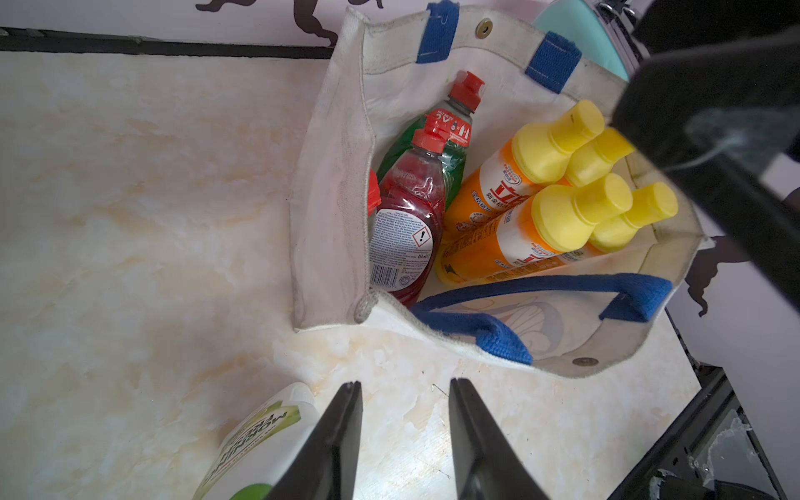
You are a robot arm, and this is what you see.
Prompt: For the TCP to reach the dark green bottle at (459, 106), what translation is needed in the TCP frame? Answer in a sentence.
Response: Head 5.5 cm right, 7.3 cm up and 23.3 cm forward.

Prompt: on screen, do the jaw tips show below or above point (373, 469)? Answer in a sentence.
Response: In the image, the jaw tips are above point (373, 469).

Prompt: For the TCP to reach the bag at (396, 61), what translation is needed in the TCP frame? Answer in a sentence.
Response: Head 0.4 cm left, 10.3 cm up and 15.1 cm forward.

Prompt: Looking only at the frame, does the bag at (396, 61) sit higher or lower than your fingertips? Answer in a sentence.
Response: The bag at (396, 61) is higher in the frame.

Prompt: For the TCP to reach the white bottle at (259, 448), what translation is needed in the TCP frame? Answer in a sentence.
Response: Head 8.6 cm left, 9.4 cm down and 3.5 cm forward.

